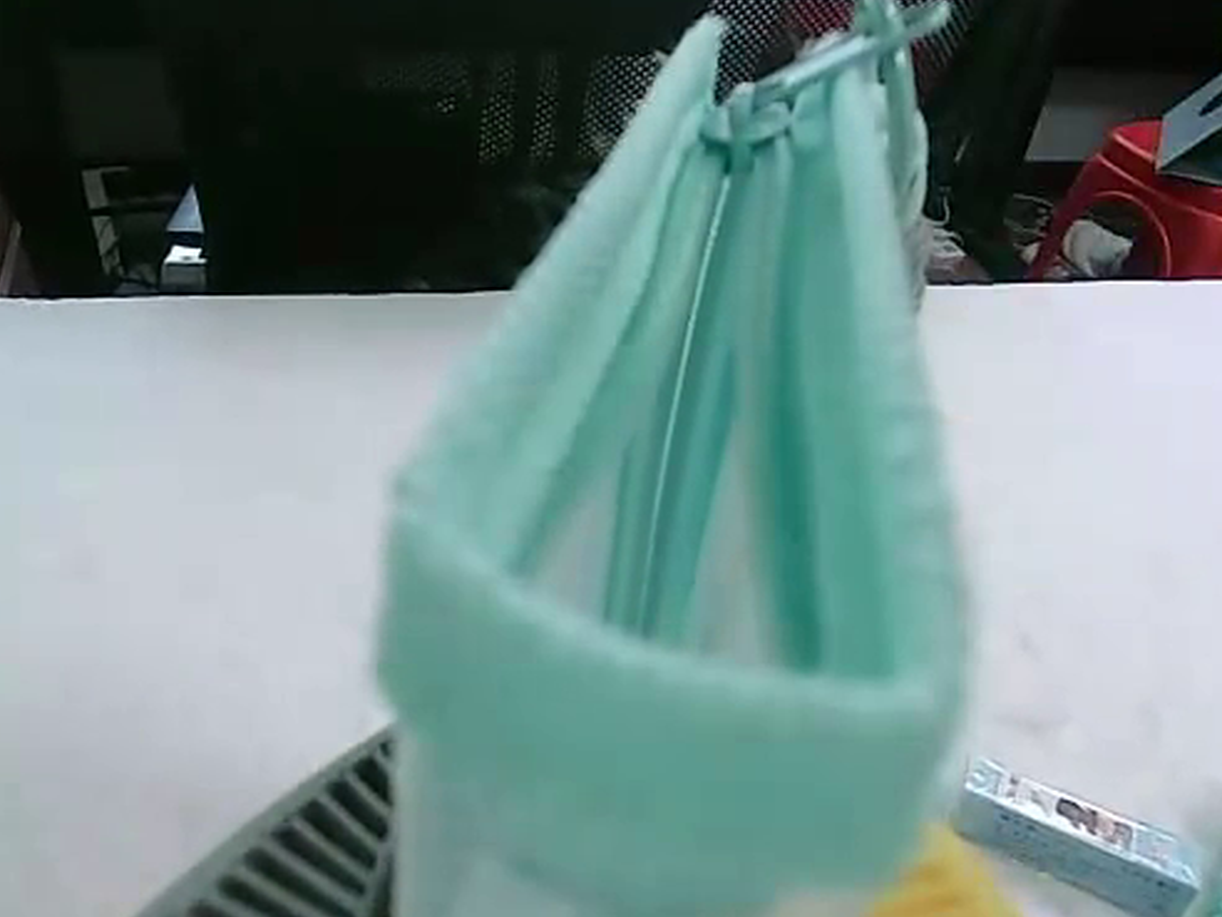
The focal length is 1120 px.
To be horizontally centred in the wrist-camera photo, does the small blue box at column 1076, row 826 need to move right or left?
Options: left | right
left
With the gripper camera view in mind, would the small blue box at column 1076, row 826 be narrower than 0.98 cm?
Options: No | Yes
No
